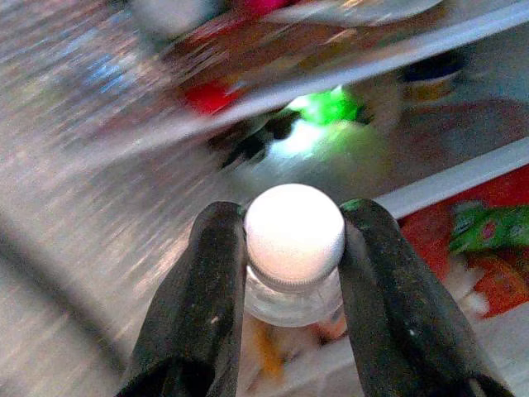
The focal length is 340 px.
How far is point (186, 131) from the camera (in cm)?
23.1
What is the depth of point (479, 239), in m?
0.461
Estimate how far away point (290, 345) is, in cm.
46.7
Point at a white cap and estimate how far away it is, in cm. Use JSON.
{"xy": [294, 225], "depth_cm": 9.1}
